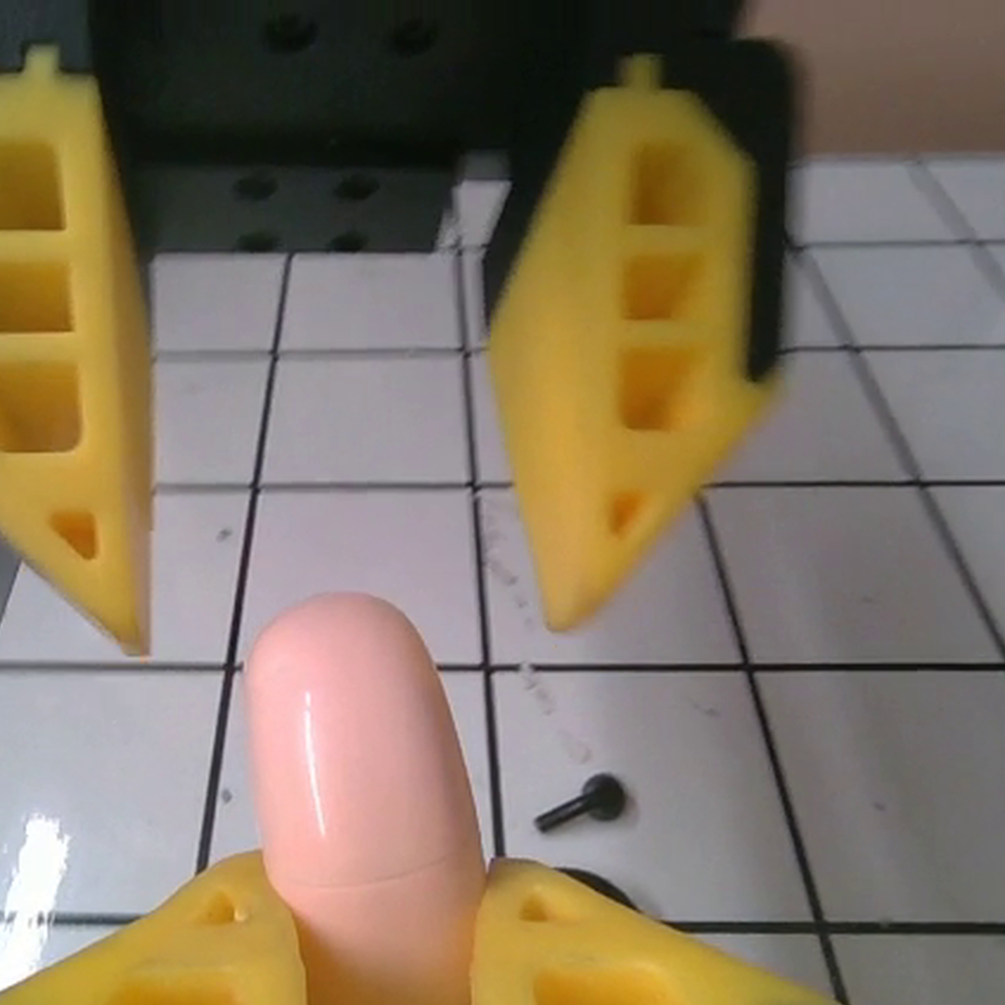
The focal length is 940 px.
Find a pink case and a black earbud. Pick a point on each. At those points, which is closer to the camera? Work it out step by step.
Pink case: pixel (356, 807), depth ≈ 8.1 cm
Black earbud: pixel (581, 807), depth ≈ 31.6 cm
Comparison: 8.1 < 31.6
Answer: pink case
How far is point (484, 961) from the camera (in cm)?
7.0
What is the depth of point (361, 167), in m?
0.143
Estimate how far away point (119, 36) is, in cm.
10.9
